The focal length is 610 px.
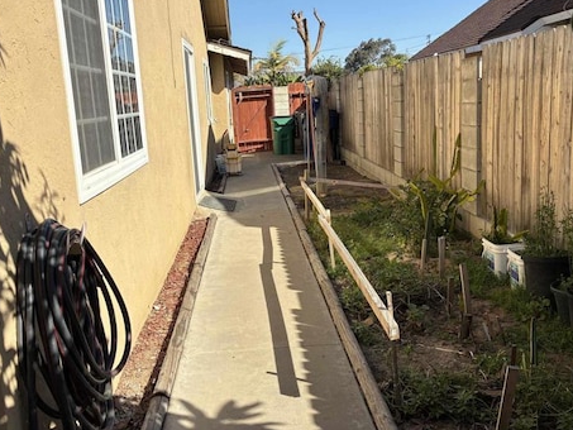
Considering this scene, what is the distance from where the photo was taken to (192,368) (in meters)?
4.55

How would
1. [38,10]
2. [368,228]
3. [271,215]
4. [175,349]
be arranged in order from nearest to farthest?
[38,10] → [175,349] → [368,228] → [271,215]

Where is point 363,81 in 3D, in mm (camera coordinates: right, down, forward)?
(1674, -2900, 13427)

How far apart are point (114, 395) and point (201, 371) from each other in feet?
2.28

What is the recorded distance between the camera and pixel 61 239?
2.82 meters

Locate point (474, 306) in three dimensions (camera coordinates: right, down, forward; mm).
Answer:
(1626, 793, 5311)

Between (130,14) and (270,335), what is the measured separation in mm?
3440

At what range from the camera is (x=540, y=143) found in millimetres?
5674

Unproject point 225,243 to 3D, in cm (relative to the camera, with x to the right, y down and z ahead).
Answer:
(-85, 40, 852)

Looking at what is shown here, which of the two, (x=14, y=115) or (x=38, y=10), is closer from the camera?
(x=14, y=115)

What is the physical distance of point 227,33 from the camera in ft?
58.1

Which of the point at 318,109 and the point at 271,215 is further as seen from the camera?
the point at 318,109

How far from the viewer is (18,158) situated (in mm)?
2789

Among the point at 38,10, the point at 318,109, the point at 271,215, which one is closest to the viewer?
the point at 38,10

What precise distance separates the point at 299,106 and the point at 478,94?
16405 mm

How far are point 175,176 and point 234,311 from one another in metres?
3.00

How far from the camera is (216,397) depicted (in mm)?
4079

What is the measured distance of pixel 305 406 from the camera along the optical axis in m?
3.90

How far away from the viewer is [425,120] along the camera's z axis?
29.6ft

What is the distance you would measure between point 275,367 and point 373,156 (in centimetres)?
891

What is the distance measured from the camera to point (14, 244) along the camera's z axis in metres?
2.66

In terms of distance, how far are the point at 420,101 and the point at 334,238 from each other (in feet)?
13.0

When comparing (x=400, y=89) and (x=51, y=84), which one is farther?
(x=400, y=89)
